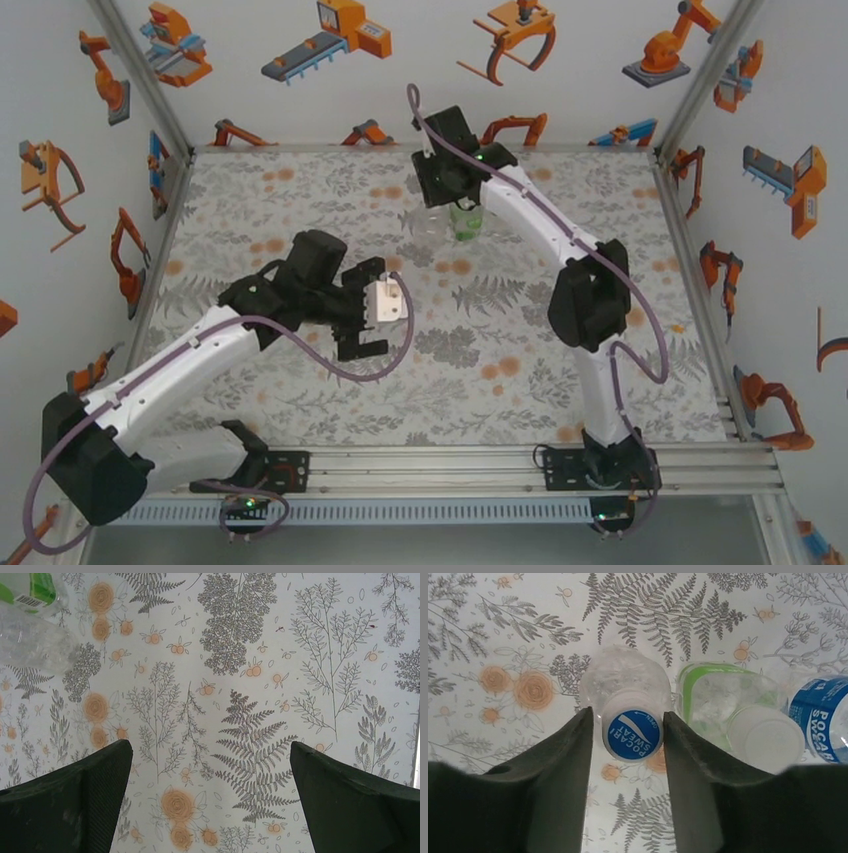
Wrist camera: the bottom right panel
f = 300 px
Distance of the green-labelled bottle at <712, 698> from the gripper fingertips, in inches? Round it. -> 3
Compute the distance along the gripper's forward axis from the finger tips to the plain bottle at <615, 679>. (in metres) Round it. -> 0.11
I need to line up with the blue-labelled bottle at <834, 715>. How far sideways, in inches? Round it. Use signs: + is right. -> 5
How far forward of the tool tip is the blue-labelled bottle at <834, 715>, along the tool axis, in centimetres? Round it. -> 2
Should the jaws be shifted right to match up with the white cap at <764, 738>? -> yes
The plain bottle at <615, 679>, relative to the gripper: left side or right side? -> left
